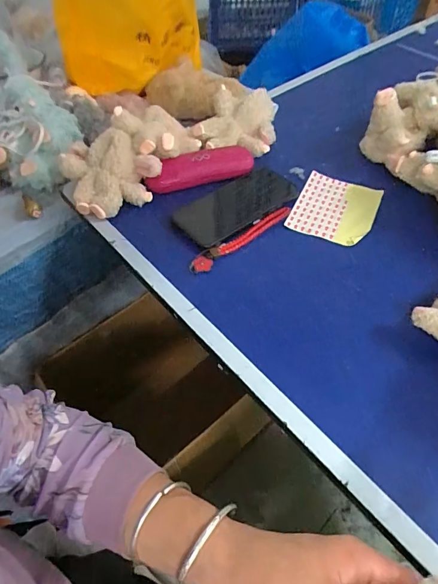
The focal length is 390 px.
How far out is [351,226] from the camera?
1.599 ft

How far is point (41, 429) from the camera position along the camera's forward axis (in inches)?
13.04

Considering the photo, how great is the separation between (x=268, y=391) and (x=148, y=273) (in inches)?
7.57

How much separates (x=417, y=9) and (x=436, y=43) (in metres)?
1.661

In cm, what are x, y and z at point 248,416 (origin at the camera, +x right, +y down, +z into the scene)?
(5.0, 21.2, 66.5)

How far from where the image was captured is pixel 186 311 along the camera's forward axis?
1.372 ft

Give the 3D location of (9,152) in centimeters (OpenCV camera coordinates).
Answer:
(-30.0, -19.9, 56.0)

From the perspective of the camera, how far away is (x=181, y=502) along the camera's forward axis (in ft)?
0.938

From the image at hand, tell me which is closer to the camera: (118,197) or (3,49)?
(118,197)

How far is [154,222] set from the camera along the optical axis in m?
0.495

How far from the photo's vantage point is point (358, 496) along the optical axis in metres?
0.304

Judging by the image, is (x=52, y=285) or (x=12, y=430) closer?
(x=12, y=430)

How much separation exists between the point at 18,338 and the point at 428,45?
1003mm

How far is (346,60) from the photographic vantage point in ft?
2.444

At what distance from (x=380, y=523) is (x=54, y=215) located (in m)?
0.535

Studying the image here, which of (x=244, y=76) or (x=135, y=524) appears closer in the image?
(x=135, y=524)

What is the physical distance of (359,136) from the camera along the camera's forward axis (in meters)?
0.600

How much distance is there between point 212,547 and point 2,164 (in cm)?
56.1

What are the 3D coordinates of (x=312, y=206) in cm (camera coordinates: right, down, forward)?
(12.4, -11.3, 51.7)

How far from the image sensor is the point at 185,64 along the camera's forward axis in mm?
668

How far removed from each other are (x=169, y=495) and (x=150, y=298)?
0.534 meters

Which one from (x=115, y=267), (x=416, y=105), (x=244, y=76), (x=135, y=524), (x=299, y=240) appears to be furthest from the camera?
(x=244, y=76)

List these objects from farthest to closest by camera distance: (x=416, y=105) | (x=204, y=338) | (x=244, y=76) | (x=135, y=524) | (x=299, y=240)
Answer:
(x=244, y=76) → (x=416, y=105) → (x=299, y=240) → (x=204, y=338) → (x=135, y=524)
